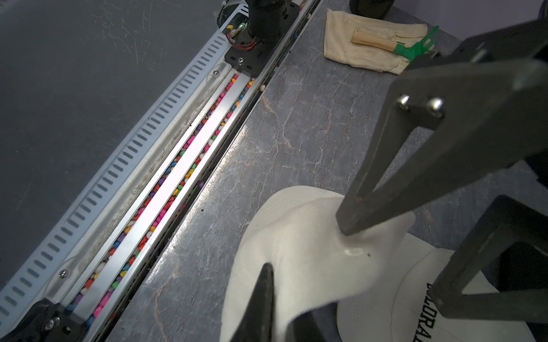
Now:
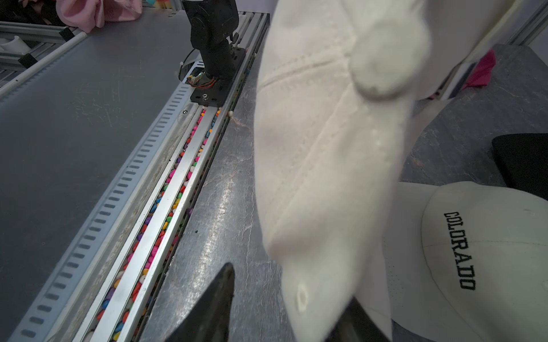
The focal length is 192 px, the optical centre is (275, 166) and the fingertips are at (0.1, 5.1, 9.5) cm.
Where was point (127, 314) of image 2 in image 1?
[133, 259]
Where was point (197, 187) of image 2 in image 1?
[212, 162]
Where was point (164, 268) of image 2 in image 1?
[169, 231]
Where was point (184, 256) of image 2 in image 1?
[187, 228]
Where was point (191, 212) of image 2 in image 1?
[201, 188]
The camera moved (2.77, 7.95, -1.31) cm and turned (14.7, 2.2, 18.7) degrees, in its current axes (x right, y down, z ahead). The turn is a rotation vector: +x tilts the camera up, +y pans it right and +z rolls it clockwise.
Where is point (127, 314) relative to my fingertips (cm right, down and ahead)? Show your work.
Match in image 1: (133, 259)
Lens distortion: small
With the camera's turn undone = (133, 259) rotated by (-14.7, -2.2, -18.7) degrees = (144, 392)
Shift in y = 392 − 314 = 78 px
Pixels from centre = 392 − 166 = 226 px
Depth = (focal length × move down − pixels from centre × move ahead) ÷ shift = (192 × 7.95 − 226 × (-1.31)) ÷ 78 = (1526.4 − (-296.06)) ÷ 78 = 1822.46 ÷ 78 = 23.4 cm
Right of the camera ≈ -18.1 cm
Down from the camera ≈ 16.9 cm
From the fingertips = (right, down, depth) − fingertips = (-18.1, 16.9, 23.4) − (0.1, 5.1, 9.5) = (-18.2, 11.8, 13.9) cm
If I closed now, would that point be between the fingertips? no
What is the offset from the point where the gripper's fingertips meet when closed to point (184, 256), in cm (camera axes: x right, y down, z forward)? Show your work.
Match in image 1: (187, 228)
Lens distortion: small
With the camera's turn undone = (187, 228) rotated by (-14.7, -2.2, -18.7) degrees = (202, 322)
Shift in y = 322 − 256 = 66 px
Pixels from centre = 322 − 166 = 156 px
Depth = (focal length × move down − pixels from centre × move ahead) ÷ shift = (192 × 7.95 − 156 × (-1.31)) ÷ 66 = (1526.4 − (-204.36)) ÷ 66 = 1730.76 ÷ 66 = 26.2 cm
Right of the camera ≈ -12.5 cm
Down from the camera ≈ 11.4 cm
From the fingertips = (right, down, depth) − fingertips = (-12.5, 11.4, 26.2) − (0.1, 5.1, 9.5) = (-12.6, 6.3, 16.7) cm
If I closed now, would that point be between the fingertips? no
